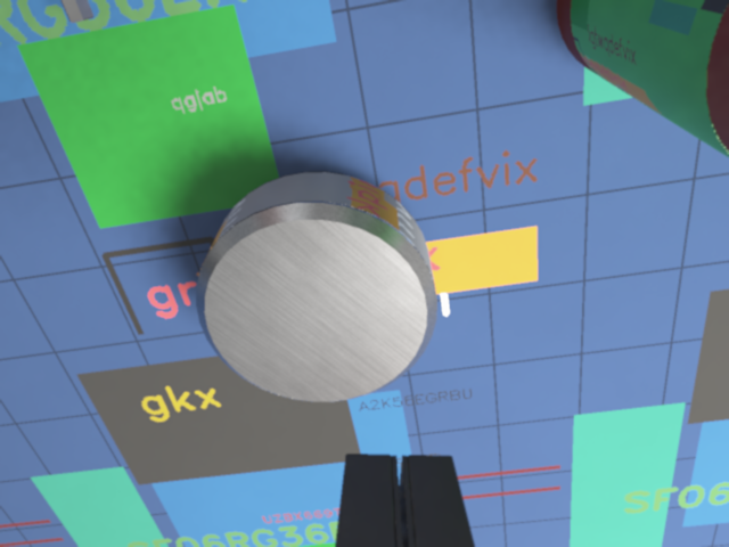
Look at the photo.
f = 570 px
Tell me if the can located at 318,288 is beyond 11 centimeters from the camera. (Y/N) Y
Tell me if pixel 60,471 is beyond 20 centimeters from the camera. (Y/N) Y
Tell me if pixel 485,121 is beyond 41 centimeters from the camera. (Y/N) N
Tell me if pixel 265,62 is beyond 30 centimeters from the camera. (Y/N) N
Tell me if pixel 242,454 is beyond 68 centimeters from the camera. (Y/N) N
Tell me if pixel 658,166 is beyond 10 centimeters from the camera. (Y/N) Y
